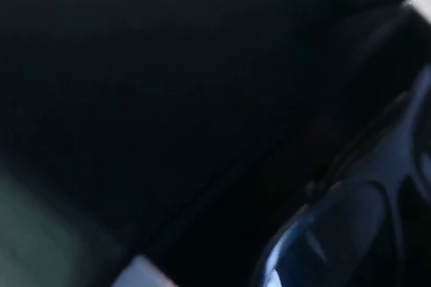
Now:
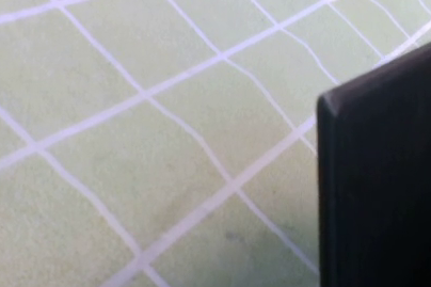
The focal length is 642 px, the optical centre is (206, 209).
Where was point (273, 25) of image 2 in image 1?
out of view
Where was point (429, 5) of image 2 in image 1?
out of view
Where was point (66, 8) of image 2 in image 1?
out of view
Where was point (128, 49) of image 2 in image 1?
out of view
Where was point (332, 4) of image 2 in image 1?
out of view
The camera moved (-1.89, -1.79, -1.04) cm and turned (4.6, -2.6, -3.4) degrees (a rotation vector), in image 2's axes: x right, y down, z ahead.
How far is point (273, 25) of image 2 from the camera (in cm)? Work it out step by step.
Match in image 1: out of view, so can't triangulate
Depth ≈ 26.5 cm
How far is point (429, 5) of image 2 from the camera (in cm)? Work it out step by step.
Match in image 1: out of view, so can't triangulate
Depth ≈ 37.3 cm
